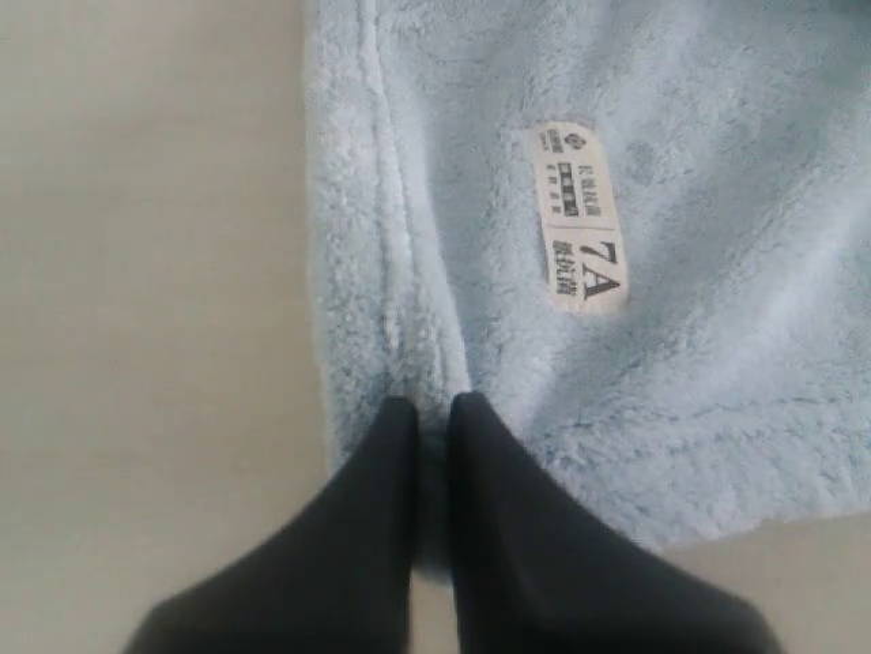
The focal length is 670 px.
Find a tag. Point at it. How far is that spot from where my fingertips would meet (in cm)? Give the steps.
Where the fingertips would meet: at (441, 475), depth ~ 12.0 cm
Tag: at (579, 217), depth ~ 18.5 cm
Ahead = object depth - fingertip depth = 18.5 - 12.0 = 6.5 cm
Right of the fingertips ~ 3.9 cm
Down from the fingertips ~ -5.4 cm
Straight-line distance = sqrt(ahead**2 + right**2 + down**2) = sqrt(6.5**2 + 3.9**2 + (-5.4)**2) = 9.3 cm
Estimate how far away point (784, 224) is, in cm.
18.0
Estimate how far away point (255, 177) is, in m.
0.202
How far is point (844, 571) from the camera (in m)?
0.168
